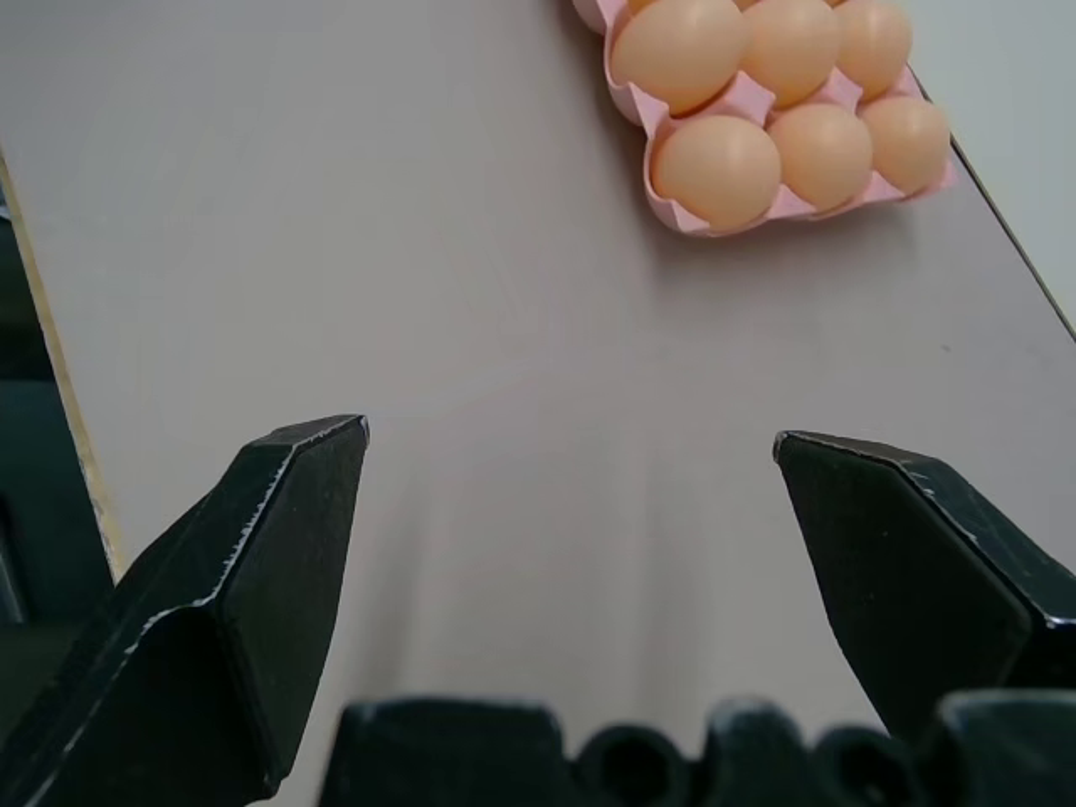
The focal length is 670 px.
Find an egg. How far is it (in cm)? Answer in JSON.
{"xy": [718, 163], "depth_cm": 21.7}
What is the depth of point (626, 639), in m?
0.19
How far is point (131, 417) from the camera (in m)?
0.18
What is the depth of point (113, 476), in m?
0.17
